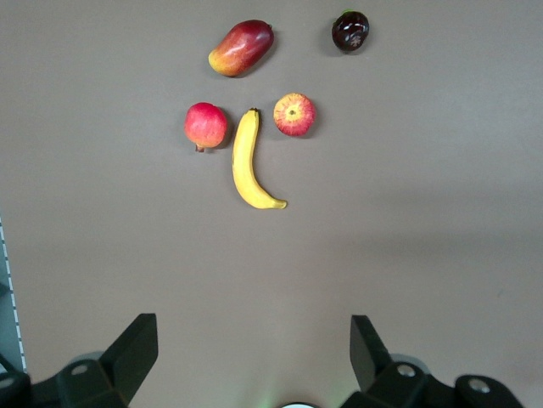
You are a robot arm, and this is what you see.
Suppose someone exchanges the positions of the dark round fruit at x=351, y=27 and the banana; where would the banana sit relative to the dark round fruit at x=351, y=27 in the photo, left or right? Right
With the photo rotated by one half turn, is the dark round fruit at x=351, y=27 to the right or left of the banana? Left
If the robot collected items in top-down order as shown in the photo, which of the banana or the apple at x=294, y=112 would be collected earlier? The apple
